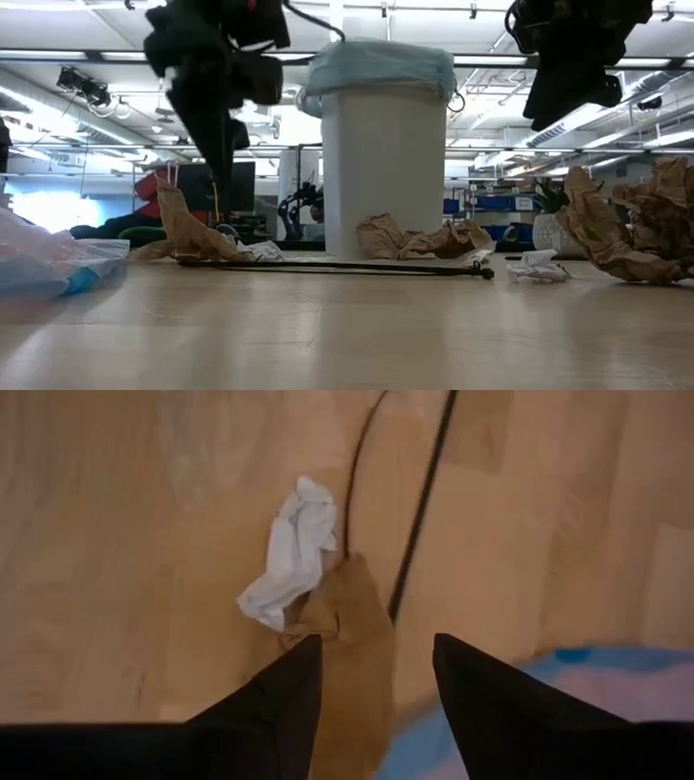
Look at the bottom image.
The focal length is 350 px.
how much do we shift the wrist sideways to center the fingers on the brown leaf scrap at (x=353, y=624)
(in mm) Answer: Left 9 millimeters
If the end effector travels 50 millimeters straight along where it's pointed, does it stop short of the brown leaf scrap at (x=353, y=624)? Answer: Yes
